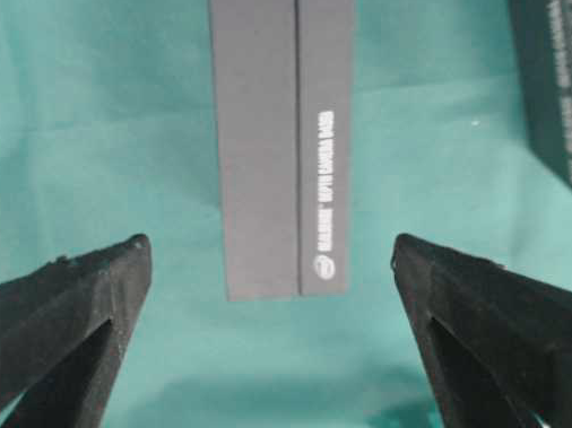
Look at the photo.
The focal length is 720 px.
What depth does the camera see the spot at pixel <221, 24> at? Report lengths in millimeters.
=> 253 mm.
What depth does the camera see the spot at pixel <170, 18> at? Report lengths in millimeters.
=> 333 mm.
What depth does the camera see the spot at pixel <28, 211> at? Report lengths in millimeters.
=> 365 mm.
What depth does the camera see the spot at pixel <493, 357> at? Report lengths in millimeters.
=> 108 mm.
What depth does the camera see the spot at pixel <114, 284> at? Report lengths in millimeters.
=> 139 mm.
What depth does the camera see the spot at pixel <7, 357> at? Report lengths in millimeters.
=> 95 mm.
